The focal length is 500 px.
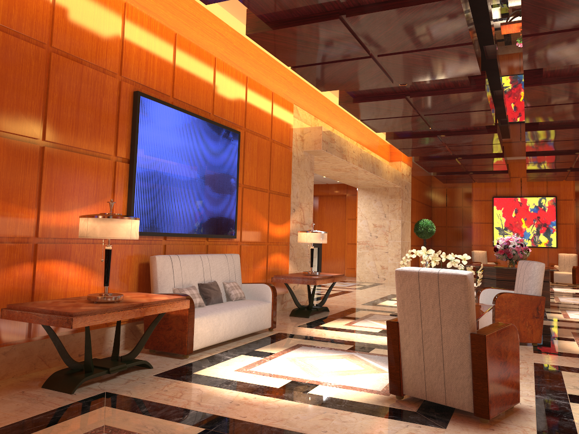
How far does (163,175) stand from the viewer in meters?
5.39

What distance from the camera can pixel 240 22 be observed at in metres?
7.05

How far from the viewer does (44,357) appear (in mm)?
4154

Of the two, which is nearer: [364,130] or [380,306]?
[380,306]

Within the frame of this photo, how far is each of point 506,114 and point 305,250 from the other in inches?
240

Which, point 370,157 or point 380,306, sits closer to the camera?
point 380,306

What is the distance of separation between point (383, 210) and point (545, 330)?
786 centimetres

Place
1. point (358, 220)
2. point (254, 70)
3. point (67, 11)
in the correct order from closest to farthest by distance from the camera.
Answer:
1. point (67, 11)
2. point (254, 70)
3. point (358, 220)

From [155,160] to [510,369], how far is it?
149 inches

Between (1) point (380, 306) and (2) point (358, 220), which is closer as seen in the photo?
(1) point (380, 306)

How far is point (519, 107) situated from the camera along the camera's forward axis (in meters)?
10.9

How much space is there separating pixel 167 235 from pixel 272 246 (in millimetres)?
2588

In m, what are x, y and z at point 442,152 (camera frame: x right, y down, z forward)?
(3.59, -1.04, 11.76)

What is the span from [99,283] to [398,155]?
11.2 metres

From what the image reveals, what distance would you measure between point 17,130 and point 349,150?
7118 mm

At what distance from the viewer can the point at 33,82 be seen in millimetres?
4034

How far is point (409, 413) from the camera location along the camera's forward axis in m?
3.33

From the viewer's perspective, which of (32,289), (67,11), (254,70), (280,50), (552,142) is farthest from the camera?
(552,142)

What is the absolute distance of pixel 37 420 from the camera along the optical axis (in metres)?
3.02

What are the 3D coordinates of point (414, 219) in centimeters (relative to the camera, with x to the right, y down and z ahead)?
(435, 79, 1747)

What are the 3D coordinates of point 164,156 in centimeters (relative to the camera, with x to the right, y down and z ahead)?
(-135, -43, 541)

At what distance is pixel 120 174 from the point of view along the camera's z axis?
489 centimetres

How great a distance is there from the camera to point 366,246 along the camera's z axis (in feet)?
48.1
